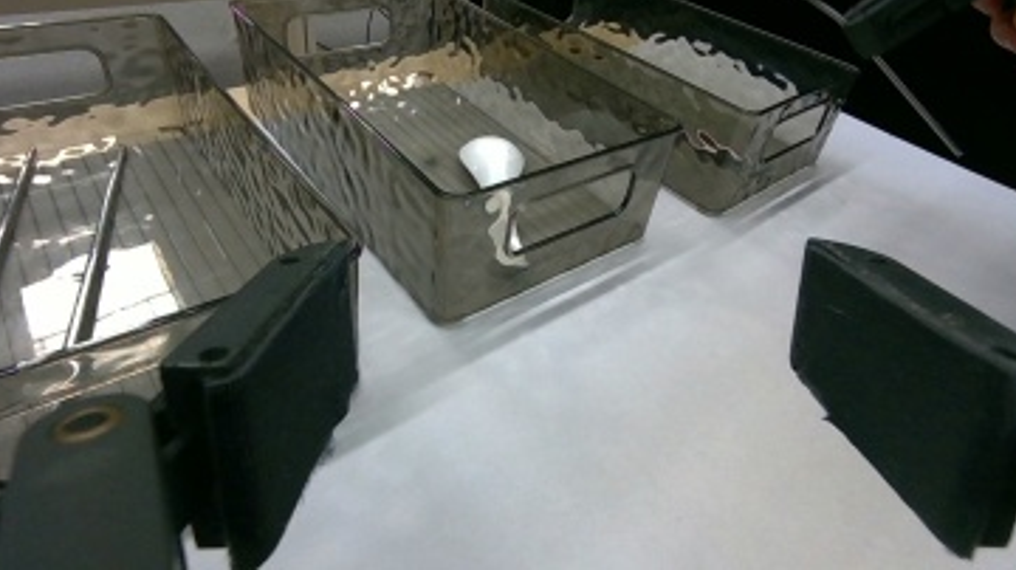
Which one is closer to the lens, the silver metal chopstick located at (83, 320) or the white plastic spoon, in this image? the silver metal chopstick
